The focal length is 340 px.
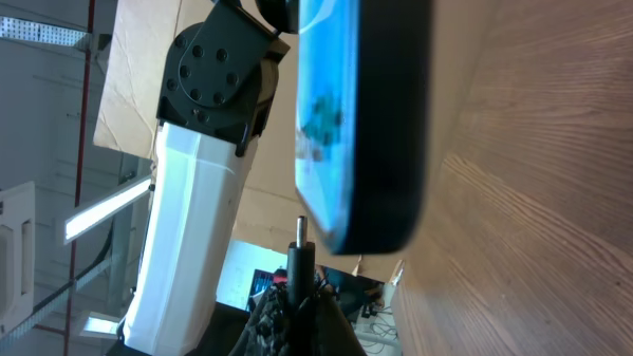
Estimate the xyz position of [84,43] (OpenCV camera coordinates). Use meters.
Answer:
(-2.021, -1.167, 2.902)

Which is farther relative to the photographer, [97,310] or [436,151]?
[97,310]

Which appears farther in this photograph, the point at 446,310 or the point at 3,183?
the point at 3,183

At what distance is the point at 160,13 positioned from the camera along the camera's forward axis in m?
0.769

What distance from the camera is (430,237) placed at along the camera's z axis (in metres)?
0.734

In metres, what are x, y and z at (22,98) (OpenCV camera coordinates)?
(-2.512, -0.678, 2.841)

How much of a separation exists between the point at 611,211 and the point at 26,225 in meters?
2.918

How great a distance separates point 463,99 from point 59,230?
326.5 cm

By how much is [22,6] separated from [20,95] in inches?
28.46

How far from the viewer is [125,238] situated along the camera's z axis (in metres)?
3.735

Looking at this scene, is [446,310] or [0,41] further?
[0,41]

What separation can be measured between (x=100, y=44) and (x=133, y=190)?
1382 mm

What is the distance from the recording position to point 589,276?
0.337m

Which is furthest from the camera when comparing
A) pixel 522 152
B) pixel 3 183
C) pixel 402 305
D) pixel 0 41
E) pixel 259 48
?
pixel 3 183

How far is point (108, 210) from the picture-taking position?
10.361 feet

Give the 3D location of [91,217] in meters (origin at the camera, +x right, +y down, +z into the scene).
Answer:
(-2.023, 0.351, 3.010)

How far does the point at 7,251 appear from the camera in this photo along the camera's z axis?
2104 millimetres

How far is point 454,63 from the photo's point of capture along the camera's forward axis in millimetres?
769

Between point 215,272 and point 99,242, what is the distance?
13.513 feet

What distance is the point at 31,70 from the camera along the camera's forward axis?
2864mm

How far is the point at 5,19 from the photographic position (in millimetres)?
2329

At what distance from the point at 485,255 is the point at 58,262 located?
4.318 metres

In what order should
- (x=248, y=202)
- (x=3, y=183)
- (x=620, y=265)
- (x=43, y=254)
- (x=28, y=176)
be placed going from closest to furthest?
(x=620, y=265)
(x=248, y=202)
(x=3, y=183)
(x=28, y=176)
(x=43, y=254)
